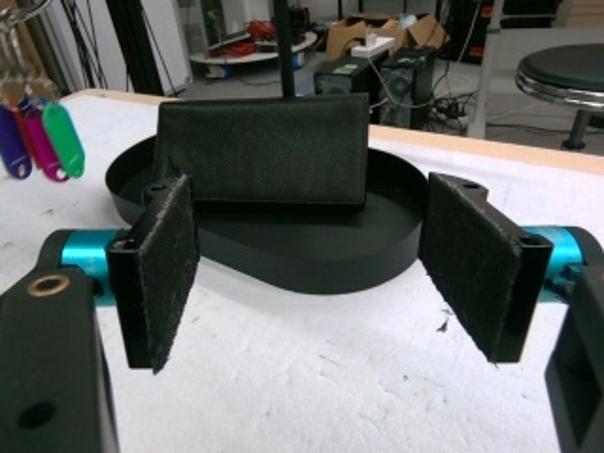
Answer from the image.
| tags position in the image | 33,136 |
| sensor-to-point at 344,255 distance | 0.30 m |
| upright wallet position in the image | 265,150 |
